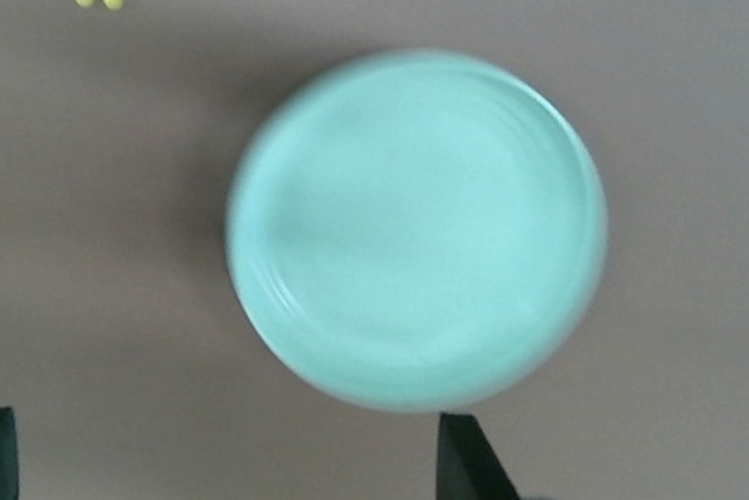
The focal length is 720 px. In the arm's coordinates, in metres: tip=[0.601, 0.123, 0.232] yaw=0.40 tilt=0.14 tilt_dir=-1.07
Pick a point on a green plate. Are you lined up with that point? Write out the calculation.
Green plate: at (417, 226)
Where the gripper would land: (250, 183)
Offset right in the picture ≈ 0.092 m
Offset up in the picture ≈ -0.032 m
Picture right, in the arm's axes = (cos(yaw), sin(yaw)) = (cos(0.40), sin(0.40)) = (0.921, 0.389)
Picture up, in the arm's axes = (-sin(yaw), cos(yaw)) = (-0.389, 0.921)
Move = offset right × picture right + offset up × picture up = 0.092 × (0.921, 0.389) + (-0.032) × (-0.389, 0.921) = (0.097, 0.006) m
Target = tip + move = (0.601, 0.123) + (0.097, 0.006) = (0.698, 0.129) m
Length of the move = √(0.097² + 0.006²) = 0.097 m
Lined up (within 0.02 m)? 0.097 ≥ 0.02, so no
